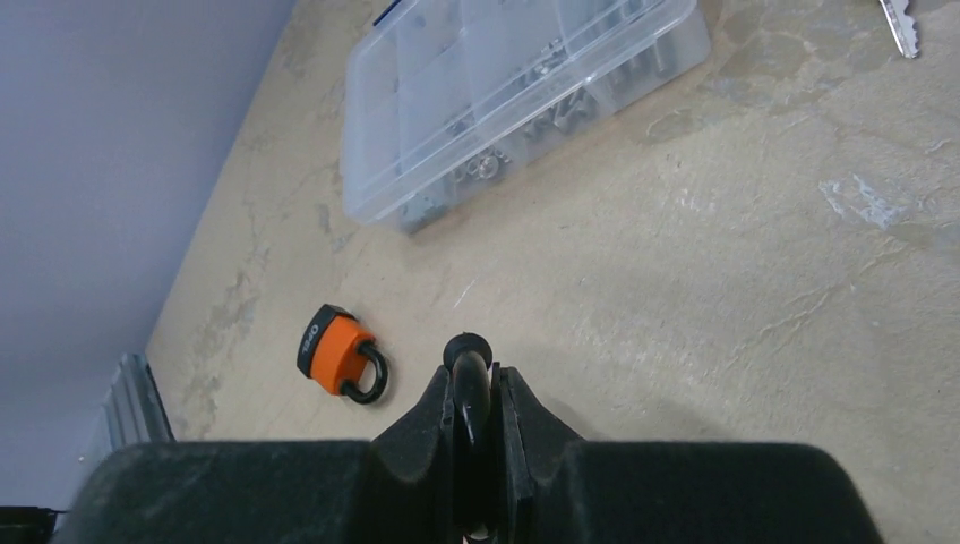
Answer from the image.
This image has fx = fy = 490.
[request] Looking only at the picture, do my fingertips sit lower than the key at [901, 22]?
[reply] Yes.
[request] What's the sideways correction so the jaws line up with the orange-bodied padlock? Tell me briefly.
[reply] Should be 8.7 cm to the left.
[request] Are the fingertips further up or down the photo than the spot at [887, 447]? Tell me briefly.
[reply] In the photo, the fingertips appear further up.
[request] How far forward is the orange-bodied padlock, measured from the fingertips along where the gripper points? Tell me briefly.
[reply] About 8.7 cm along the axis.
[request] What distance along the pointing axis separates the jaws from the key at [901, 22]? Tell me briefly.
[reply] 9.0 cm from the fingertips.
